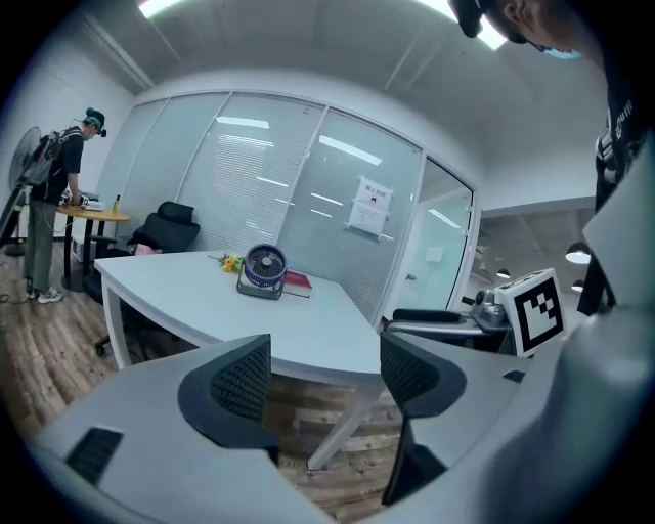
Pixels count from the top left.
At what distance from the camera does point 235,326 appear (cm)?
It's about 32.8 centimeters away.
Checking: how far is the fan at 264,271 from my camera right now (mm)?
It's roughly 528 millimeters from the lens.
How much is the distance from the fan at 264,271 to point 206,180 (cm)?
I get 130.8 centimeters.
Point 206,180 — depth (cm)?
It's 109.6 centimeters away.
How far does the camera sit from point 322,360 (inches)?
Somewhere near 12.5 inches.
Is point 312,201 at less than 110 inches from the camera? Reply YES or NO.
YES.
